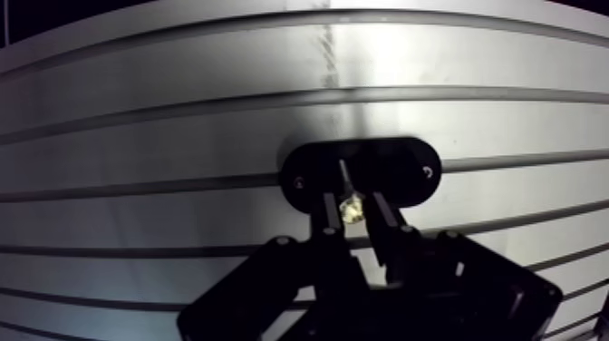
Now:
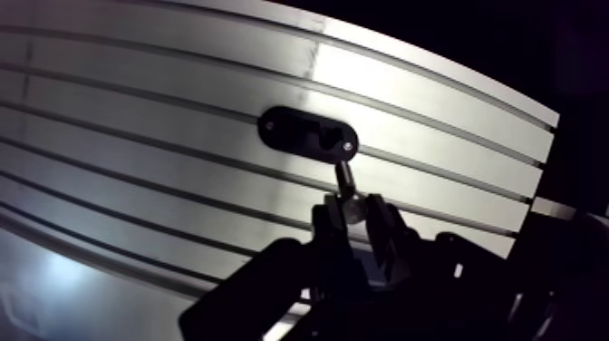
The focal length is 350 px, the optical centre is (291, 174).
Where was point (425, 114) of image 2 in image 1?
[511, 85]
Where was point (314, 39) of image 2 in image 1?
[319, 22]
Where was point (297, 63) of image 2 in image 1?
[307, 67]
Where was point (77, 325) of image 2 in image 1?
out of view
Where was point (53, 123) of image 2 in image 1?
[19, 255]
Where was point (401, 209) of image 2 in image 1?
[509, 226]
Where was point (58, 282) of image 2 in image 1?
out of view
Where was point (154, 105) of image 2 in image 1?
[122, 201]
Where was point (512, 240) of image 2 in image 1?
out of view
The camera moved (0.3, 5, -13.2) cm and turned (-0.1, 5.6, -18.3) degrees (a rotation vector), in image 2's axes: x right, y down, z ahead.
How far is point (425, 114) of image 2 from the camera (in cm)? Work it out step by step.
Same point in image 1: (511, 85)
Lens distortion: too large to triangulate
Depth by eye ≈ 35.2 cm
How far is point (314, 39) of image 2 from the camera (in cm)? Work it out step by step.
Same point in image 1: (319, 22)
Lens distortion: too large to triangulate
Depth by eye ≈ 33.6 cm
